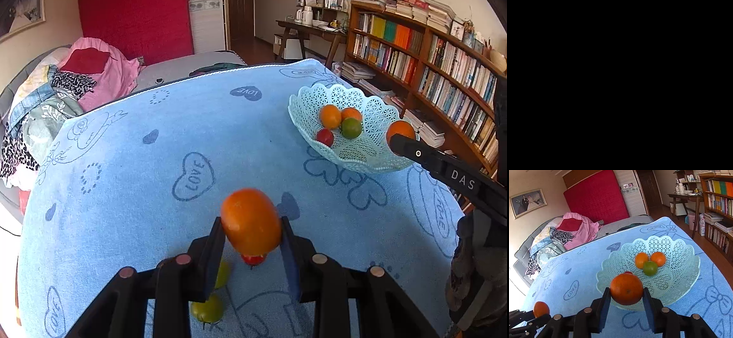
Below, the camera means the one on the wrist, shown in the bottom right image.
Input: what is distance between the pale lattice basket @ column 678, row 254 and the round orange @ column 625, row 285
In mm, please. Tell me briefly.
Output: ~181 mm
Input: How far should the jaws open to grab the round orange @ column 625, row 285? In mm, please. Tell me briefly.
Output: Around 37 mm, I'd say.
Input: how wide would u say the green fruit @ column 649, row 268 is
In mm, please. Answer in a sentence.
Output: I'd say 34 mm.
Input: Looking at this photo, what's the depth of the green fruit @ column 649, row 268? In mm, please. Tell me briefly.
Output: Estimated at 221 mm.
